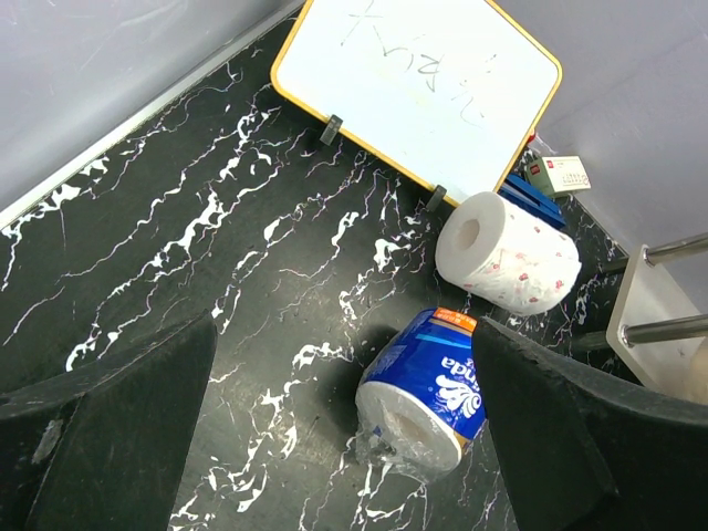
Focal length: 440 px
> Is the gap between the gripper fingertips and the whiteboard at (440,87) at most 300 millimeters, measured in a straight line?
No
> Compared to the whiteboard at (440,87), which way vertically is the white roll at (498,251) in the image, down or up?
Down
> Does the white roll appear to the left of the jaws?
No
